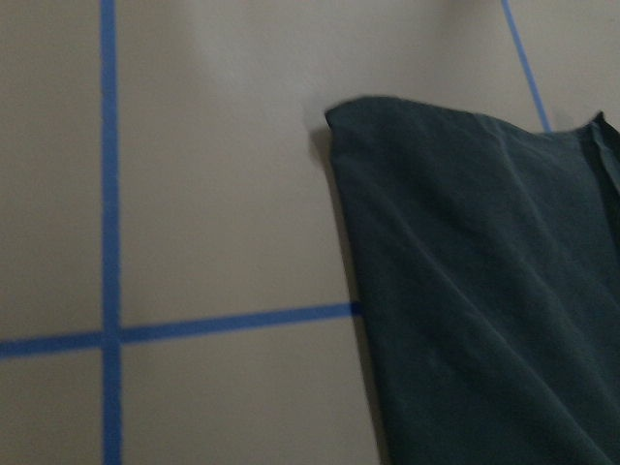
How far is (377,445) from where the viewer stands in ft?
0.94

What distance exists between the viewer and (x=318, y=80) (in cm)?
36.3

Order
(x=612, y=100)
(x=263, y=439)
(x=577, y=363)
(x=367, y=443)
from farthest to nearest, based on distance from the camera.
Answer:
(x=612, y=100) > (x=577, y=363) > (x=367, y=443) > (x=263, y=439)

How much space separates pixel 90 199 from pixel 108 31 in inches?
4.97

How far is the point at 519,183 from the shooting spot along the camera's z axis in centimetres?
38.1

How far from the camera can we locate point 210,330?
0.27m

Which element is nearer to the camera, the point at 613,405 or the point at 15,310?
the point at 15,310

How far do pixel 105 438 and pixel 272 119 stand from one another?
23.1 centimetres

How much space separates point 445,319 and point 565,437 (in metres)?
0.13

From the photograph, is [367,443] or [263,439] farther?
[367,443]

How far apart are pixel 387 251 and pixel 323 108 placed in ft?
0.41

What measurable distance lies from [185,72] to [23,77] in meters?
0.10

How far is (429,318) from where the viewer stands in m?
0.31

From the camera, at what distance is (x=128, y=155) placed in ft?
0.95

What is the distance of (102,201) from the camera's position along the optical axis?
0.27 meters

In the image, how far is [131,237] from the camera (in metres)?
0.27

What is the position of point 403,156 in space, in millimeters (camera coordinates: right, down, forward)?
(71, -60, 344)

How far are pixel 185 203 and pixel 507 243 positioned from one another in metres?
0.24

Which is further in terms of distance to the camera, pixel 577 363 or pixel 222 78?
pixel 577 363

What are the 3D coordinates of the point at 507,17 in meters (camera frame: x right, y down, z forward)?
(0.211, -0.234, 0.483)

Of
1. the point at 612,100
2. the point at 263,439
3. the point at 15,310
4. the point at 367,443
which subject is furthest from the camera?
the point at 612,100

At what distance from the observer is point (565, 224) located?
0.40 m

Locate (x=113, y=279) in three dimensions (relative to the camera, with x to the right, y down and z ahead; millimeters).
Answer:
(-114, 26, 262)
